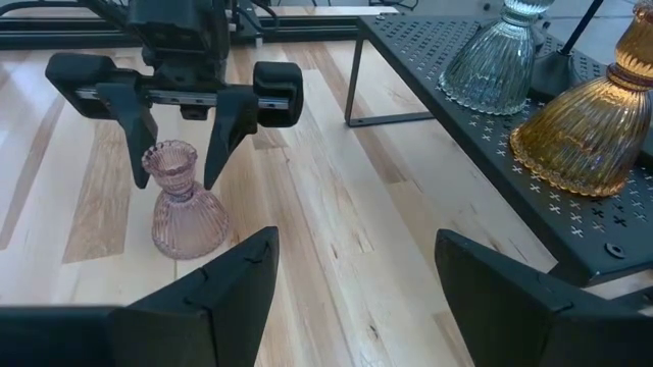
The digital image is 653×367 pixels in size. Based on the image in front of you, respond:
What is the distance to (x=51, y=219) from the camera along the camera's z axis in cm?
30.3

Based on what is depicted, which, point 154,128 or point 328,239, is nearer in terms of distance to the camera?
point 154,128

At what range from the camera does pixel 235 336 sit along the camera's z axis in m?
0.070

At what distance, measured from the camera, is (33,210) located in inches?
12.12

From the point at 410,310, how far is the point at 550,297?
235 mm

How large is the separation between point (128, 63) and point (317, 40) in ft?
1.065

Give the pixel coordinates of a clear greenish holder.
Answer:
(500, 61)

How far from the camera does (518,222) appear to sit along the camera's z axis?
363 millimetres

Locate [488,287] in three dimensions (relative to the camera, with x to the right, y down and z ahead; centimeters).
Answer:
(3.8, 2.4, 7.7)

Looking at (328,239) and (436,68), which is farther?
(328,239)

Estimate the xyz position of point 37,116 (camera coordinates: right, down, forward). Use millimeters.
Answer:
(-350, -83, 398)

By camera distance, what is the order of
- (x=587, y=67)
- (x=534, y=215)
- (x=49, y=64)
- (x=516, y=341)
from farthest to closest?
(x=587, y=67) > (x=49, y=64) > (x=534, y=215) > (x=516, y=341)

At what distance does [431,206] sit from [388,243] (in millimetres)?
75

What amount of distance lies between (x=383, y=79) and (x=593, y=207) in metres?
0.410

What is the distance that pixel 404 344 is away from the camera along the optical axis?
261 millimetres

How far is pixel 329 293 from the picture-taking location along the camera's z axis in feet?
0.933

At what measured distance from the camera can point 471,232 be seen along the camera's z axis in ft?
1.135

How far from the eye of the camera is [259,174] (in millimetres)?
372
